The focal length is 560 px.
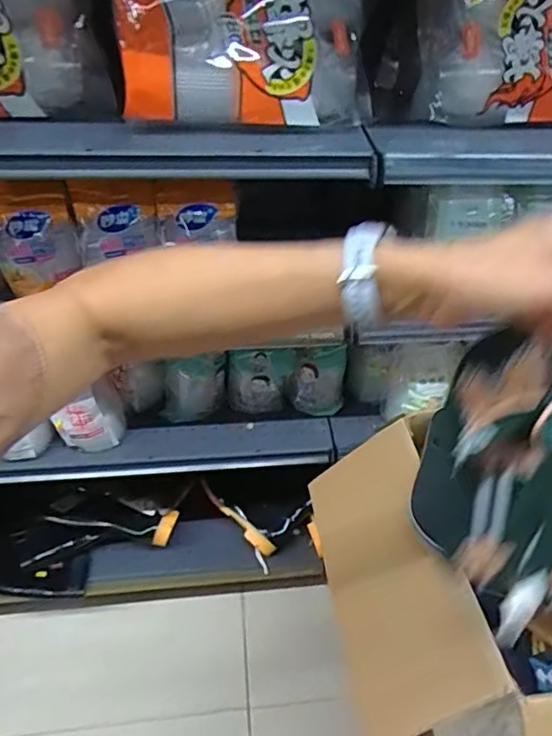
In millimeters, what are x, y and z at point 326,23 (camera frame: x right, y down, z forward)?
(64, -435, 683)

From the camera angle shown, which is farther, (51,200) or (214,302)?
(51,200)

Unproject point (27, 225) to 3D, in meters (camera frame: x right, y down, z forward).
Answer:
(-0.388, -0.224, 0.883)

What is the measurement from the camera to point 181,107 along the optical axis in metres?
0.74

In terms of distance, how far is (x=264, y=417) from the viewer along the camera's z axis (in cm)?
120.9

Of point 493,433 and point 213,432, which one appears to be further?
point 213,432

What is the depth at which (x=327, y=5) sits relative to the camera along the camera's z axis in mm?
666

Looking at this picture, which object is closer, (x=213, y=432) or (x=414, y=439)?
(x=414, y=439)

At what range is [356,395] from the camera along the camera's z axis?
1.25m

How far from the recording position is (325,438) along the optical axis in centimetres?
116.7

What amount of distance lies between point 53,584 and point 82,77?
3.517 ft

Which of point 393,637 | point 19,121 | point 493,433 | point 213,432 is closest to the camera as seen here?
point 493,433

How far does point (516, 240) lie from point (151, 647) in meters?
1.38

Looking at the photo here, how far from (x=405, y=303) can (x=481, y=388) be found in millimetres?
128

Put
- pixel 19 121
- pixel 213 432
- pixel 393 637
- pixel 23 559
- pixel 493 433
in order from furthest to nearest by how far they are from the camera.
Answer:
1. pixel 23 559
2. pixel 213 432
3. pixel 19 121
4. pixel 393 637
5. pixel 493 433

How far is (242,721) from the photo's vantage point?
1249 millimetres

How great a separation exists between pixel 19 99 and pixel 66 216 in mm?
179

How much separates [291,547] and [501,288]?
115.9 cm

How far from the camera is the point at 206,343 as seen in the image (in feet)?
1.15

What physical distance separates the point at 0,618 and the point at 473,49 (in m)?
1.53

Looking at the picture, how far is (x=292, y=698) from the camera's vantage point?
1.27m

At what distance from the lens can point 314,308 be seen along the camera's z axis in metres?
0.32

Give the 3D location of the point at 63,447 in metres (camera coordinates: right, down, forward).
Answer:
(-0.413, 0.153, 1.128)
